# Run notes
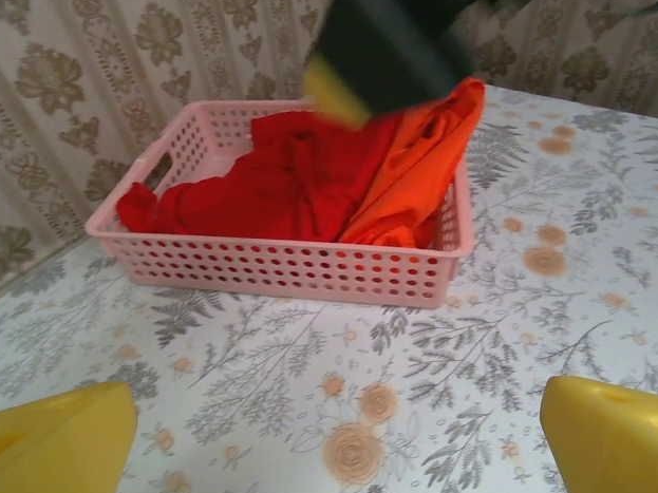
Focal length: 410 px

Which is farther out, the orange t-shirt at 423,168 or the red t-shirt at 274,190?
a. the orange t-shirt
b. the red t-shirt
b
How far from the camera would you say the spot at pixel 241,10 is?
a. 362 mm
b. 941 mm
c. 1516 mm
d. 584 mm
d
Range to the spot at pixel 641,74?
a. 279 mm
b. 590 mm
b
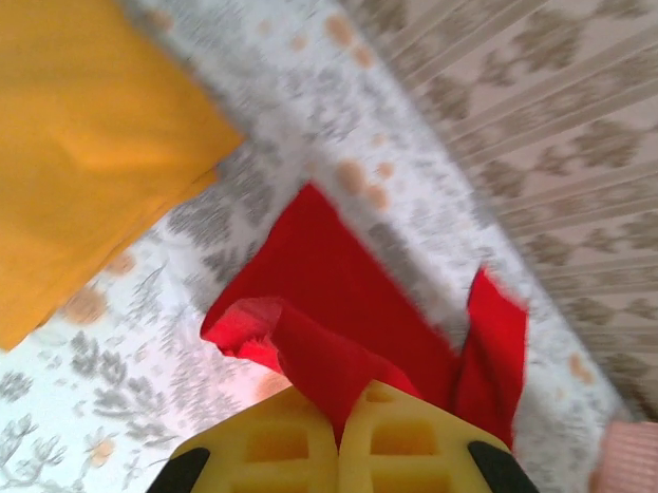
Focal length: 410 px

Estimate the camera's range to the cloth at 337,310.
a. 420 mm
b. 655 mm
a
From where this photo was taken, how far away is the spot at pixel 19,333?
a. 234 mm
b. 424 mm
a
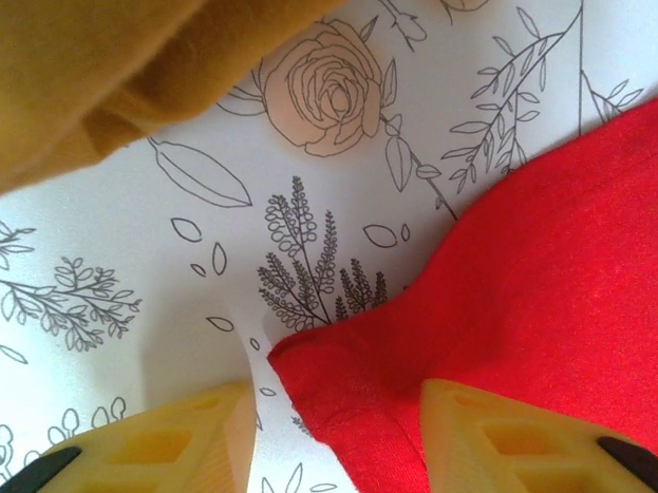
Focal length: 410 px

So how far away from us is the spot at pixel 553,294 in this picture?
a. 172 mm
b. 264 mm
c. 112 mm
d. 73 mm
c
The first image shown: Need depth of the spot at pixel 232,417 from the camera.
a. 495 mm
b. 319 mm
b
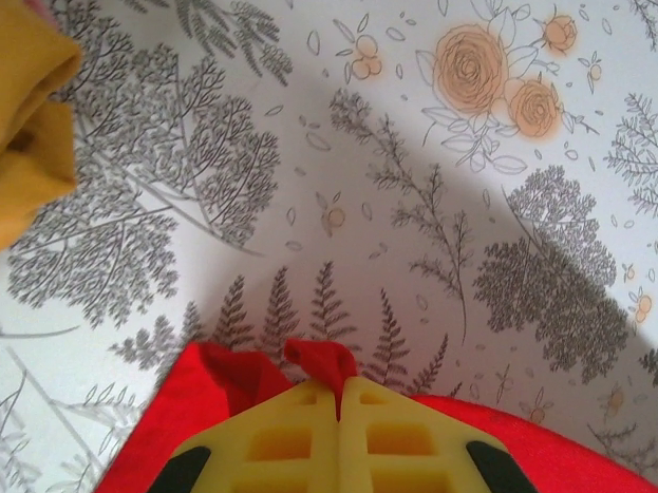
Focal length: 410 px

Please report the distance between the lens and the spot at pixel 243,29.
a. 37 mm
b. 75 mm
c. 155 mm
c
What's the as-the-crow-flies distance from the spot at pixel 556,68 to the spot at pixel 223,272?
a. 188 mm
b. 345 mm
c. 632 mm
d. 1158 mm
a
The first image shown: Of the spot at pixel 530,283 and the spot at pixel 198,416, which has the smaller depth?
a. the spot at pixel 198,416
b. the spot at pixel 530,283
a
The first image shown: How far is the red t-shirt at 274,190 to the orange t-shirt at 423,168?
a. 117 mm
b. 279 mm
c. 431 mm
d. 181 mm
d
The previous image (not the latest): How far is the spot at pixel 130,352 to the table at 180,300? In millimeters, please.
15 mm
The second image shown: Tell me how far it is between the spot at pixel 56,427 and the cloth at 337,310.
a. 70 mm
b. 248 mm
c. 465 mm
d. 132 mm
b
